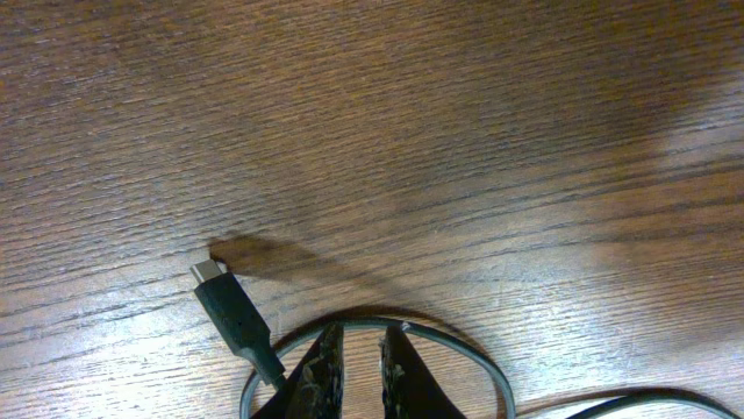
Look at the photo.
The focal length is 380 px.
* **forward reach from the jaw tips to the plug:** 0.5 inches.
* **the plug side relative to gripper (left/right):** Left.
